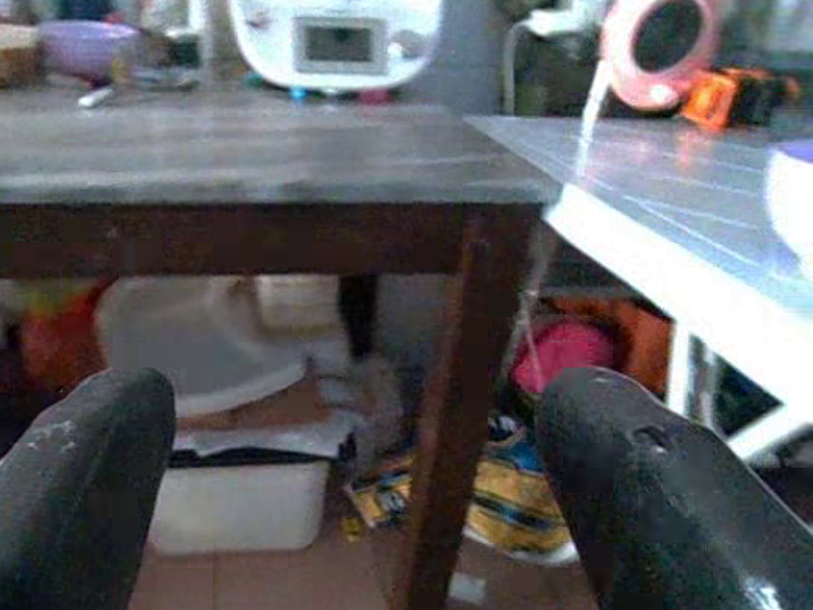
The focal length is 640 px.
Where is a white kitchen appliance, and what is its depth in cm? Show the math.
Pixel: (329, 43)
Endpoints: (238, 42), (436, 42)
Size in the image = 436 − 238 = 198 px
Actual size ≈ 25.4 cm
Depth = focal length × actual size ÷ size in the image = 640 × 25.4 ÷ 198 = 82.1 cm
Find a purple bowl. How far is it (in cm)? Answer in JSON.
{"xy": [82, 47], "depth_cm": 84.4}
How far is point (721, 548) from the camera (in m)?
0.061
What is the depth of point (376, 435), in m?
1.032
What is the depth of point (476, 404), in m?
0.662
